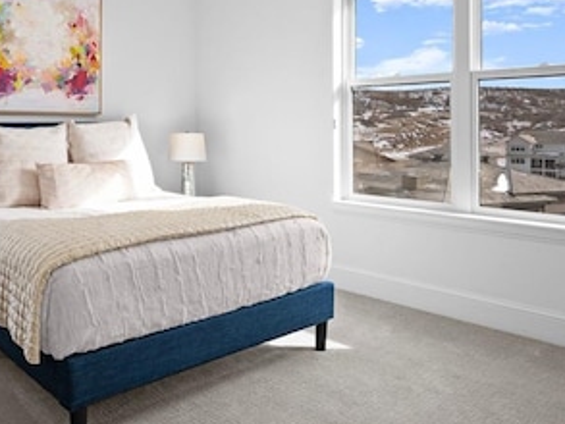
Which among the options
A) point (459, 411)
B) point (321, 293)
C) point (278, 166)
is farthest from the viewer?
point (278, 166)

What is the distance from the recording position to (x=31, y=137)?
360cm

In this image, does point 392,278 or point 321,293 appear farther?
point 392,278

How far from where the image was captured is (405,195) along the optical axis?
4.22m

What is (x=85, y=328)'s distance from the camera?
2.19m

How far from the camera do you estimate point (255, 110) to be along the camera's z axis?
4838 mm

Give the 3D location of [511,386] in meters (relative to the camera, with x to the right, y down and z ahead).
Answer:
(0.99, 0.75, 2.99)

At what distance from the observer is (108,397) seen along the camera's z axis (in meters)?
2.50

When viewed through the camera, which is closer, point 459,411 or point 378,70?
point 459,411

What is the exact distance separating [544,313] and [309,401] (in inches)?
61.4

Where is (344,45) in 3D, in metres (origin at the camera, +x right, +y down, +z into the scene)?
(0.43, -1.19, 4.33)

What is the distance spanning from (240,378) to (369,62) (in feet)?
7.88

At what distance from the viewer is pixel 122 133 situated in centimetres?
413

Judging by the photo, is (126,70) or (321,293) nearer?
(321,293)

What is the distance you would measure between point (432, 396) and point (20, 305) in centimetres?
177

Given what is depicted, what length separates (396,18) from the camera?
4103 mm

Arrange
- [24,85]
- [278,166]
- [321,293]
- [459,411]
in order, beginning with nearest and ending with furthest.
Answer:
1. [459,411]
2. [321,293]
3. [24,85]
4. [278,166]

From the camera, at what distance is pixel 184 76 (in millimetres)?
5156

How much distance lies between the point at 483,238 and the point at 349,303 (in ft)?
3.04

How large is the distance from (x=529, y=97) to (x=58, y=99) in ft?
10.1

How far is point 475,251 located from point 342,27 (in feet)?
5.72

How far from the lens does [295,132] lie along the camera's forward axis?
4576 mm

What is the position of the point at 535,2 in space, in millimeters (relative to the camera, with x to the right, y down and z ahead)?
(1387, -1177, 3513)
